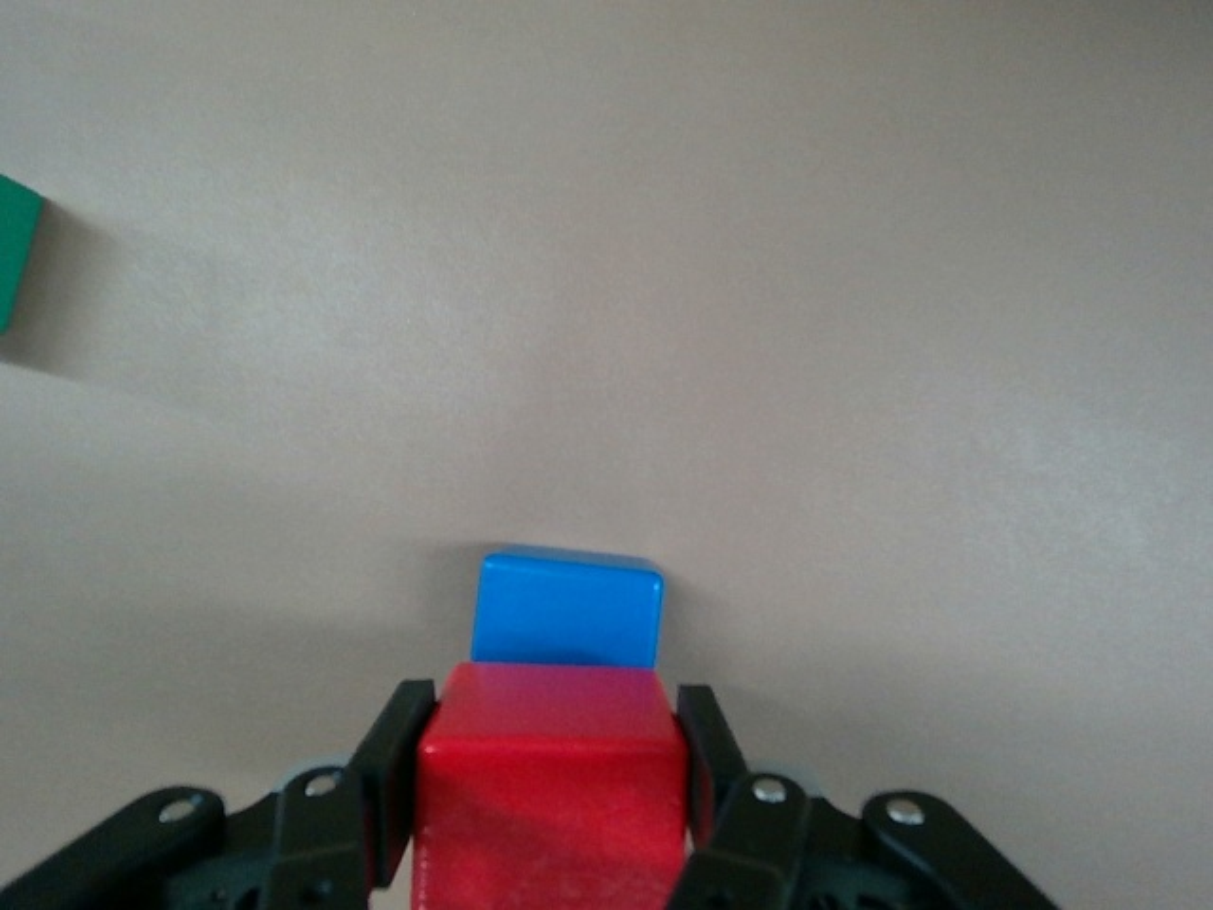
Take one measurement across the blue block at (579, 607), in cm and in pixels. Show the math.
Actual span ≈ 4.9 cm
Endpoints: (478, 602), (659, 611)
Apparent span = √((659 - 478)² + (611 - 602)²) = 181 px
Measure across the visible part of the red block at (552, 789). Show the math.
Actual span ≈ 4.9 cm
Endpoints: (417, 785), (684, 793)
Apparent span = √((684 - 417)² + (793 - 785)²) = 267 px
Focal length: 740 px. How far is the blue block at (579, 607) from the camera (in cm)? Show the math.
Depth = focal length · actual span / apparent span = 740 · 4.9 / 181 = 20.0 cm
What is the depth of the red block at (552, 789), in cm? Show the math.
Depth = focal length · actual span / apparent span = 740 · 4.9 / 267 = 13.6 cm
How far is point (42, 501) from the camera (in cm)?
23.9
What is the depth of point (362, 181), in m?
0.246
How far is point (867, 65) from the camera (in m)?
0.252
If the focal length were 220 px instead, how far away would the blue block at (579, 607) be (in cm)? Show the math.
Depth = focal length · actual span / apparent span = 220 · 4.9 / 181 = 6.0 cm
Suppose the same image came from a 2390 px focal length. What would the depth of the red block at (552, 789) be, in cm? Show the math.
Depth = focal length · actual span / apparent span = 2390 · 4.9 / 267 = 43.9 cm
